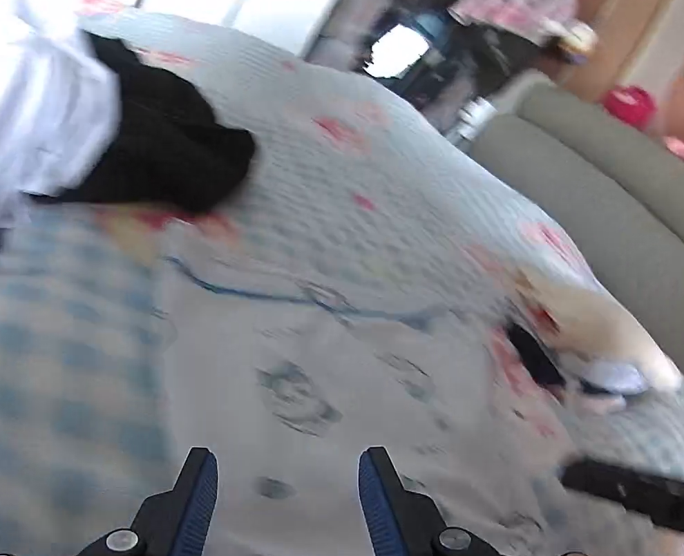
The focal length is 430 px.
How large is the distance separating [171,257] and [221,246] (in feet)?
0.138

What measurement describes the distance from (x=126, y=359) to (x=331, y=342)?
109mm

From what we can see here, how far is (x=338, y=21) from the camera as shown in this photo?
1808mm

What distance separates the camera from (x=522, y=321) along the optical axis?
1.524 feet

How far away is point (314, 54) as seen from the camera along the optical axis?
1.894m

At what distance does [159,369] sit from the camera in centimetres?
15.1

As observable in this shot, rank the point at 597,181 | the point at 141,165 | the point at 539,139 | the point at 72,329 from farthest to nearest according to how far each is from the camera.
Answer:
the point at 539,139
the point at 597,181
the point at 141,165
the point at 72,329

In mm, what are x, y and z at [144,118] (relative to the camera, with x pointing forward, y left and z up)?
(248, 125, 111)

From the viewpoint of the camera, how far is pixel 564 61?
4.938 ft

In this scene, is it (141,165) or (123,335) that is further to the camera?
(141,165)

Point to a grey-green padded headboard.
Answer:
(640, 223)

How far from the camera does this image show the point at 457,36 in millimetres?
1958

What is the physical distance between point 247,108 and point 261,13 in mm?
1527

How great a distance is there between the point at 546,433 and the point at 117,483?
0.297 meters

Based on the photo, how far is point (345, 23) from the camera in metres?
1.825

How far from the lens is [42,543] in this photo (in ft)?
0.251

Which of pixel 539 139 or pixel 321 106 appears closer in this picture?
pixel 321 106

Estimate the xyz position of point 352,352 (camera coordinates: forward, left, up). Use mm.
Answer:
(223, -5, -39)
